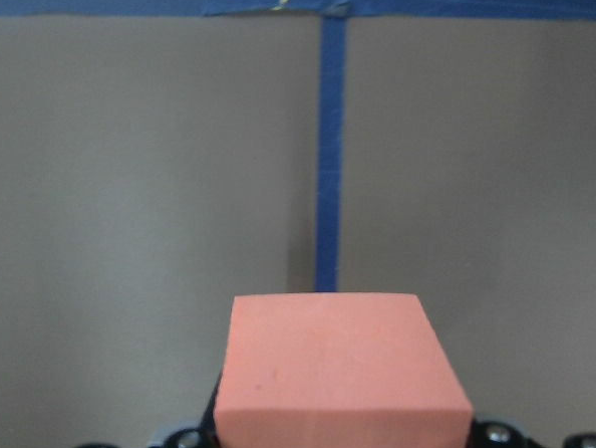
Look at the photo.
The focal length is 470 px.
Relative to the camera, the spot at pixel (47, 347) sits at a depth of 8.5 in.
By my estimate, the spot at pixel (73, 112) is 7.5 in from the camera.
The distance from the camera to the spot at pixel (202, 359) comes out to 8.4 in.
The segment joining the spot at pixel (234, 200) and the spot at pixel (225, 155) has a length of 0.8 in.
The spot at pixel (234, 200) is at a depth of 7.7 in.
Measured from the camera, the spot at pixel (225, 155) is 7.6 in away.
